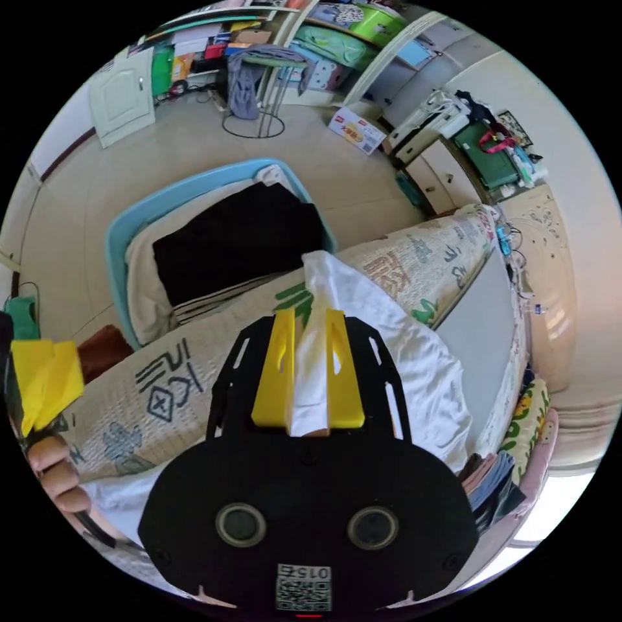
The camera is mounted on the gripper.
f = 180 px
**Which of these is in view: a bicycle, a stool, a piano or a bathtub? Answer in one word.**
Stool

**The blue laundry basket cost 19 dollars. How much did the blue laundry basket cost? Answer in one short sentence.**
The blue laundry basket cost 19 dollars.

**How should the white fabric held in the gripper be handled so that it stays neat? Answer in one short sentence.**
Lift it gently and lay it flat before folding it.

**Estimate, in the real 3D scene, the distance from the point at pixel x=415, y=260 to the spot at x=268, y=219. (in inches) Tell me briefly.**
Close to 18.1 inches.

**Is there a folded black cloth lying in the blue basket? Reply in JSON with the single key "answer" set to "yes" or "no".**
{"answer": "yes"}

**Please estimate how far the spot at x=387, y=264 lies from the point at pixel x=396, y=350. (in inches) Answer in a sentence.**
It comes to 7.4 inches.

